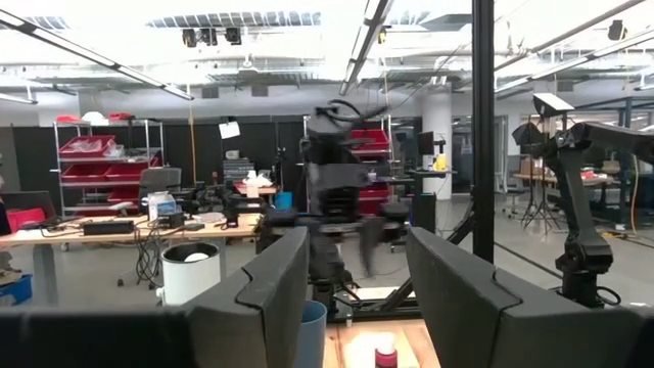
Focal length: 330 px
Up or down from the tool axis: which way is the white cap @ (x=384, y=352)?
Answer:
down
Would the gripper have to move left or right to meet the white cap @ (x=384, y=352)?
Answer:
right
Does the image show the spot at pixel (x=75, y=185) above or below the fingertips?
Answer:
above
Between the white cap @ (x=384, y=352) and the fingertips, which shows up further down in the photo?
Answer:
the white cap @ (x=384, y=352)
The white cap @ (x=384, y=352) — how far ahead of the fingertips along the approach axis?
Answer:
approximately 0.278 metres
